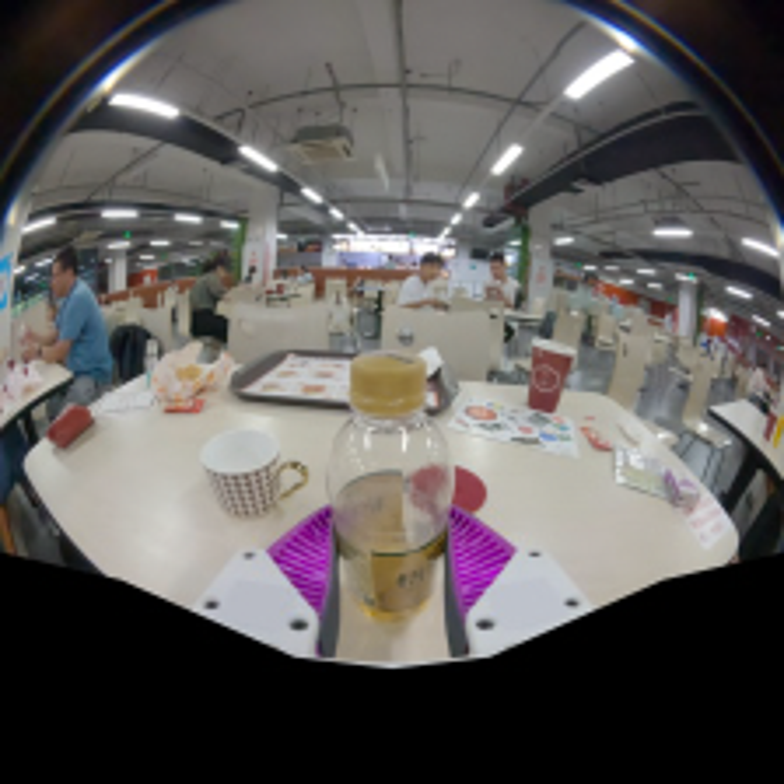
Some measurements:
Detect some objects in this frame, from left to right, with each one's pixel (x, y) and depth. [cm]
beige chair: [155, 320]; 104.3 cm
crumpled food wrapper: [176, 376]; 48.1 cm
white patterned mug: [243, 467]; 28.5 cm
beige chair: [257, 330]; 89.8 cm
brown serving tray: [442, 383]; 58.0 cm
beige chair: [463, 341]; 91.4 cm
red round coaster: [467, 491]; 31.9 cm
printed paper sheet: [481, 418]; 49.5 cm
red paper cup: [551, 362]; 49.3 cm
beige chair: [568, 330]; 180.1 cm
beige chair: [607, 327]; 396.8 cm
beige chair: [631, 358]; 120.9 cm

